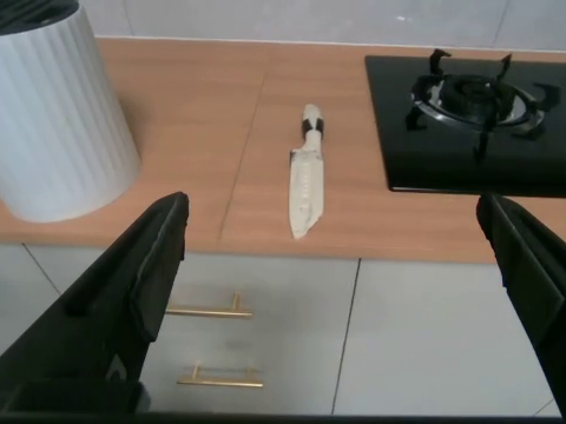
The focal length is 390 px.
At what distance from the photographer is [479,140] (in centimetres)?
55.5

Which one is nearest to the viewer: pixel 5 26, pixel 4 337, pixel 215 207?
pixel 5 26

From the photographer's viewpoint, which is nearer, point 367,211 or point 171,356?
point 367,211

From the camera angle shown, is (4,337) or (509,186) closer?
(509,186)

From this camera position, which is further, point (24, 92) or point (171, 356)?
point (171, 356)

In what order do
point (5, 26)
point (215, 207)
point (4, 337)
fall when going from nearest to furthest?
point (5, 26), point (215, 207), point (4, 337)

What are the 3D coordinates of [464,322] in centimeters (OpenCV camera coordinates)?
(27.7, 16.8, 57.0)

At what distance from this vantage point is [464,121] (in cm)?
58.8

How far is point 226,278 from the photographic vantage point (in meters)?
0.50

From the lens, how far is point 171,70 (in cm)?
72.5

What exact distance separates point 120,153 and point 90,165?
0.04 m

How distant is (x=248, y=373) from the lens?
2.573ft

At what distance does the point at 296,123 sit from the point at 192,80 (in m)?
0.23

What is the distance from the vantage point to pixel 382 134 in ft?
1.86

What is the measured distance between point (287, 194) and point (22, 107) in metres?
0.28

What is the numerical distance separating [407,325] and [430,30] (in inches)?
24.84

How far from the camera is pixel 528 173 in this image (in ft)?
1.65

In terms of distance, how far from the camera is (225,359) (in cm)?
73.2

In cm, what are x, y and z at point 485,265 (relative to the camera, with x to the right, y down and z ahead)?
(24.4, 6.5, 44.8)

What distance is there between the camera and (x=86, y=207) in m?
0.45

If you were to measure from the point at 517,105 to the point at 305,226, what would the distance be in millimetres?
467

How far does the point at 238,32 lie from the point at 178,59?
167 mm

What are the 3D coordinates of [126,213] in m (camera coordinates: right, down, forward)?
(-0.180, 0.002, 0.457)
